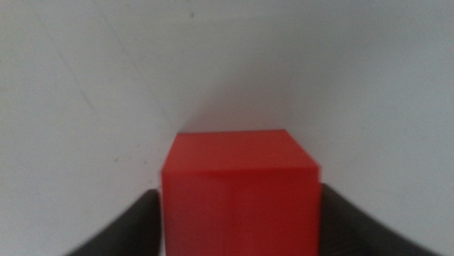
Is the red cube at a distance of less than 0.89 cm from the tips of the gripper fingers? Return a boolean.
False
